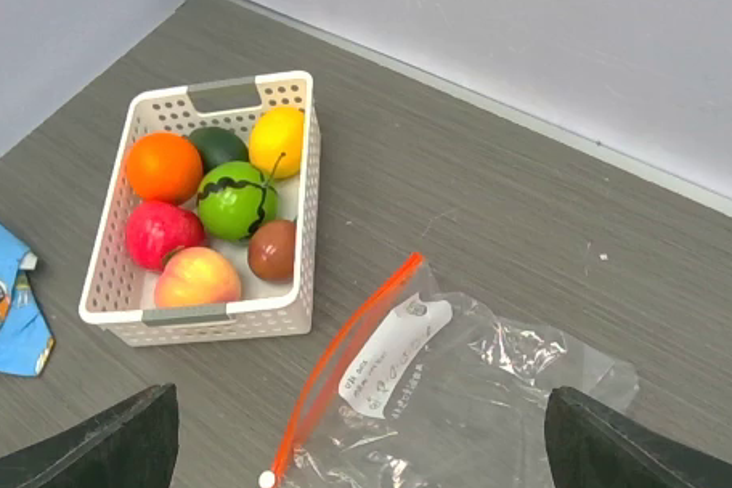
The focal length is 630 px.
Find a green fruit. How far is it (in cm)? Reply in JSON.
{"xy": [236, 195], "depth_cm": 61.9}
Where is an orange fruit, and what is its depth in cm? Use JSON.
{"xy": [164, 164], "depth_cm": 64.4}
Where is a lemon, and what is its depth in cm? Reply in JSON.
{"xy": [275, 140], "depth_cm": 67.2}
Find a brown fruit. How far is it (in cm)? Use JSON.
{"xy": [272, 248], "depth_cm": 61.3}
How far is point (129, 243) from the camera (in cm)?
63.5
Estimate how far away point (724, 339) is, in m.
0.553
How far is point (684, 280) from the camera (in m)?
0.587
